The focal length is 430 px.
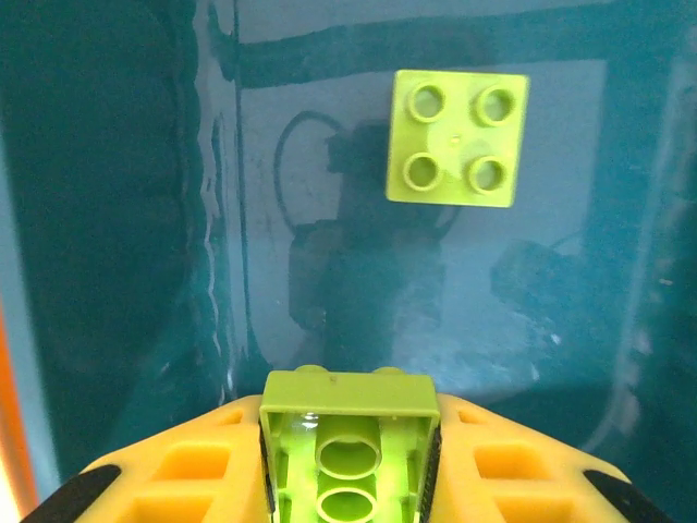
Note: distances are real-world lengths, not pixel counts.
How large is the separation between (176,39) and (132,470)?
4.09 inches

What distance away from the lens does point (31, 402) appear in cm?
7.8

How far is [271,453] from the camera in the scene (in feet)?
0.256

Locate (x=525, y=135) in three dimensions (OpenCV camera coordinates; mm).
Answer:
(52, -36, 121)

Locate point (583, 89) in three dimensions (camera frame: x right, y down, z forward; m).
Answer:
(0.066, -0.047, 0.117)

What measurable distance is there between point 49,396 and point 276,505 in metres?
0.048

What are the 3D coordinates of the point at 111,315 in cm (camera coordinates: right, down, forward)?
(-5.3, 1.2, 9.8)

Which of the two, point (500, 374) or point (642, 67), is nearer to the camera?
point (642, 67)

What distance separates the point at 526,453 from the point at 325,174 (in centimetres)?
8.8

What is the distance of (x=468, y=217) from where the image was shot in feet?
0.417

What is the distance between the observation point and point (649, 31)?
11.2 centimetres

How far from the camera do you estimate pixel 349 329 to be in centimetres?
13.8

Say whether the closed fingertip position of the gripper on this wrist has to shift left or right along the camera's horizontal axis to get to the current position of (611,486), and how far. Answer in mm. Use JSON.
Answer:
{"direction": "right", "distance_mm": 36}

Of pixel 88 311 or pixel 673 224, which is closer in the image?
pixel 88 311

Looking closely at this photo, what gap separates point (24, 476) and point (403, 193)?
101 millimetres

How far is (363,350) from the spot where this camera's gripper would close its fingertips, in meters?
0.046

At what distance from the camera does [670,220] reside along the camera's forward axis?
120 millimetres

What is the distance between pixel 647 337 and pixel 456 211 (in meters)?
0.069

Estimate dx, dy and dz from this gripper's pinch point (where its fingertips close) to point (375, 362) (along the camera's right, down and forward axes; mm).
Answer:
(9, -2, 46)

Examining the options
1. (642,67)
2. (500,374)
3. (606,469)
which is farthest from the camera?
(500,374)

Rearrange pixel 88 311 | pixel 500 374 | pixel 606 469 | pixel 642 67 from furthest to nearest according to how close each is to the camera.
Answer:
pixel 500 374 → pixel 642 67 → pixel 88 311 → pixel 606 469

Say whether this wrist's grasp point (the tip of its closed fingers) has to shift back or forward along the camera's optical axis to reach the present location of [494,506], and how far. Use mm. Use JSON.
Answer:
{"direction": "back", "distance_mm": 39}

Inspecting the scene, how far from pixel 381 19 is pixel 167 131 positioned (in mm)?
66

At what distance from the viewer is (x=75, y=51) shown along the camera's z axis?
81 mm

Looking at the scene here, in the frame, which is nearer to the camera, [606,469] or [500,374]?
[606,469]

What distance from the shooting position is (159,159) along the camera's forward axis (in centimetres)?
11.2

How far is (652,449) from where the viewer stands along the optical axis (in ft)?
0.419
